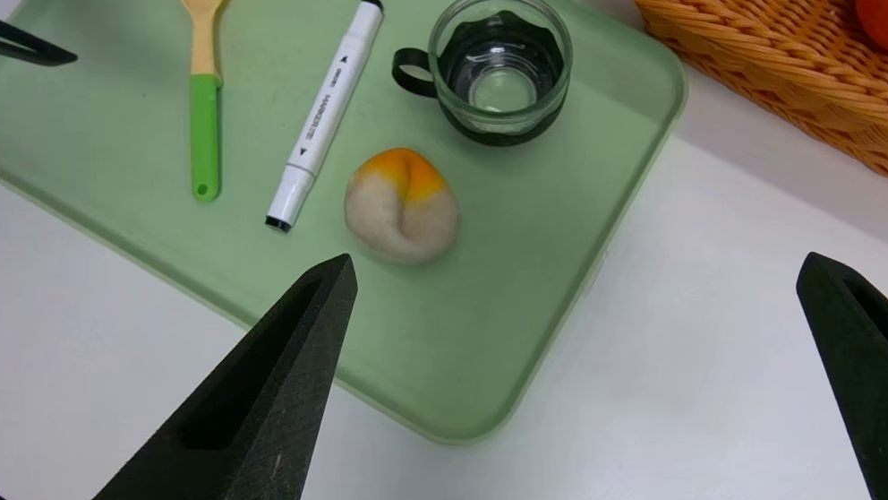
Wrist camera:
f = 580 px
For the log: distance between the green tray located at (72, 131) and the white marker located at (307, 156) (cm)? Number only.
15.0
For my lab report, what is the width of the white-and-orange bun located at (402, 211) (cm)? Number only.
6.0
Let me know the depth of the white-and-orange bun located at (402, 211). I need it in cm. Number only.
30.2
